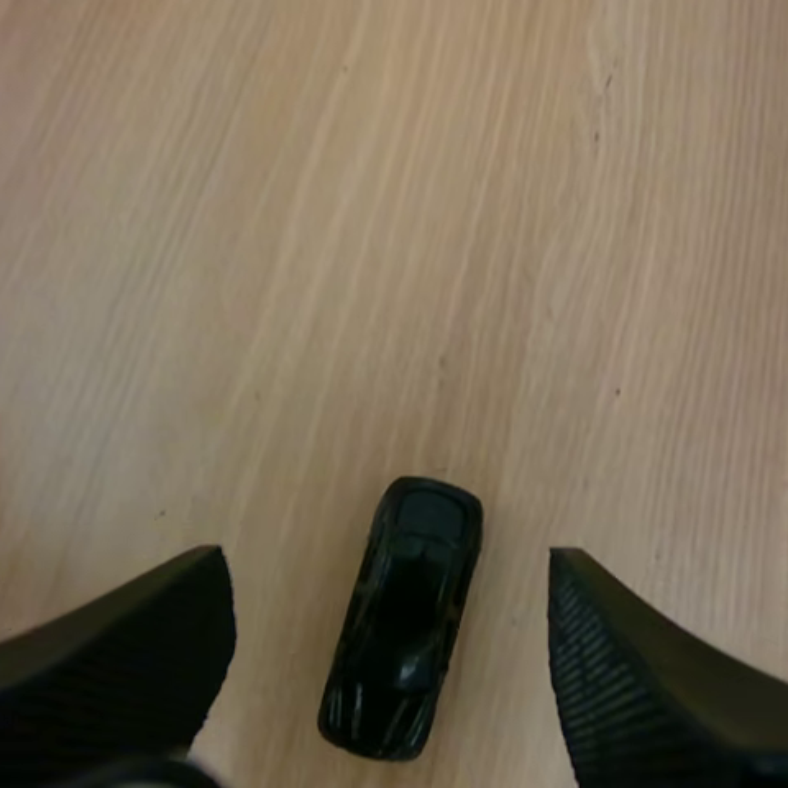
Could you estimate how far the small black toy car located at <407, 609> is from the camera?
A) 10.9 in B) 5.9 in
B)

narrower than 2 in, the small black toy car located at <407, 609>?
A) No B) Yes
B)

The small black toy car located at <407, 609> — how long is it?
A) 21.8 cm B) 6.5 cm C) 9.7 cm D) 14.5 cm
B)

